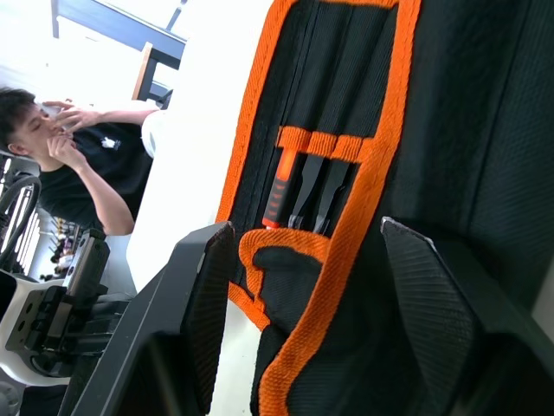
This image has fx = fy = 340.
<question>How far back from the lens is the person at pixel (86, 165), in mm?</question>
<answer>961 millimetres</answer>
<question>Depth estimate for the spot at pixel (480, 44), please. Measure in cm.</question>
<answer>8.5 centimetres</answer>
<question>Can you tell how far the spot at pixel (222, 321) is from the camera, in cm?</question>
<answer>8.1 centimetres</answer>
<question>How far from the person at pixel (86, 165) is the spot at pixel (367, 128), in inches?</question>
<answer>39.9 inches</answer>
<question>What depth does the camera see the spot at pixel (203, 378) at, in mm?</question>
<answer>67 millimetres</answer>
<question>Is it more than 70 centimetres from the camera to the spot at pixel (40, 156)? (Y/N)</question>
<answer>Y</answer>
